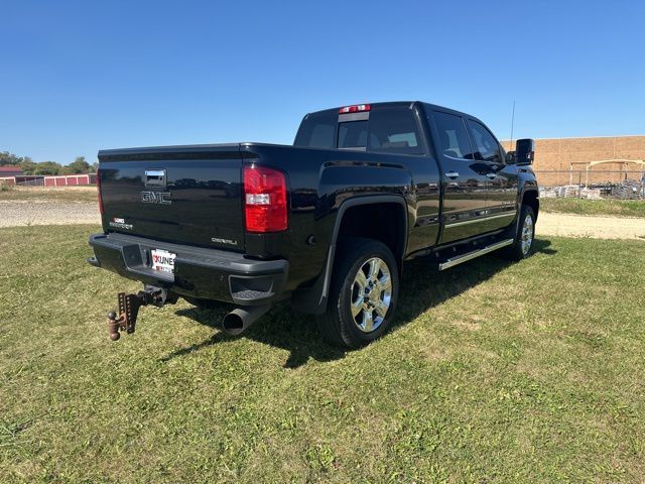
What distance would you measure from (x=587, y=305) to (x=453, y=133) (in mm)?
2216

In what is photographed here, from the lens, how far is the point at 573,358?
11.0 feet

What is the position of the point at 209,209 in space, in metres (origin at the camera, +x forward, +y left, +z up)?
(2.88, 0.72, 0.21)

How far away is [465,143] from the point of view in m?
5.12

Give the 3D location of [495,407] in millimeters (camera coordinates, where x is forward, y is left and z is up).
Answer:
(2744, -1046, -1003)

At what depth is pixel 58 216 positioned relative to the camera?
555 inches

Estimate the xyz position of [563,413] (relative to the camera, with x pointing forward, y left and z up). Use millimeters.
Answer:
(2666, -1419, -1010)

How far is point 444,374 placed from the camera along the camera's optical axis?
10.3ft

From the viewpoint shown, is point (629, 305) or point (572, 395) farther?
point (629, 305)

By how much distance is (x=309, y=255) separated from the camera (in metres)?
2.93

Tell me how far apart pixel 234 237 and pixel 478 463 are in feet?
5.96

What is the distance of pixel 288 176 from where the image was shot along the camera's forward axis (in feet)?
8.93

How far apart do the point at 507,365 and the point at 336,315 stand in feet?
4.23

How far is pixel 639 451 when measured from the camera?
2.34 metres

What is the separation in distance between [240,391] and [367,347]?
3.56 ft

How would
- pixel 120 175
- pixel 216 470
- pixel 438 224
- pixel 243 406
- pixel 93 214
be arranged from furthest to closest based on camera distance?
pixel 93 214 > pixel 438 224 > pixel 120 175 > pixel 243 406 > pixel 216 470

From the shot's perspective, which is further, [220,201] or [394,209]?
[394,209]

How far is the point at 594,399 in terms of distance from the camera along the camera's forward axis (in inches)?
110

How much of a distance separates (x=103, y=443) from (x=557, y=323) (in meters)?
3.69

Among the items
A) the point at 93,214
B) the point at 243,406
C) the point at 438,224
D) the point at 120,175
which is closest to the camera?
the point at 243,406

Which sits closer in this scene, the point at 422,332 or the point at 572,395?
the point at 572,395

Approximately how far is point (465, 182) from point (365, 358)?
2.39 meters

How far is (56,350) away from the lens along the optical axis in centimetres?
360
